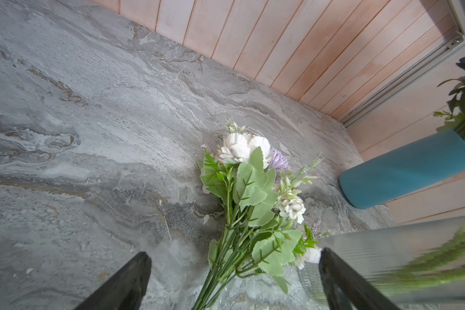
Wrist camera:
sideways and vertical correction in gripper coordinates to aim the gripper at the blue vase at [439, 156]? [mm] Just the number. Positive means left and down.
-378, 48

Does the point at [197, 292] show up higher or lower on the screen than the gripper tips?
lower

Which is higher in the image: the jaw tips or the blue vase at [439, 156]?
the blue vase at [439, 156]

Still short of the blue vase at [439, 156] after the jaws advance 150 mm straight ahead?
yes

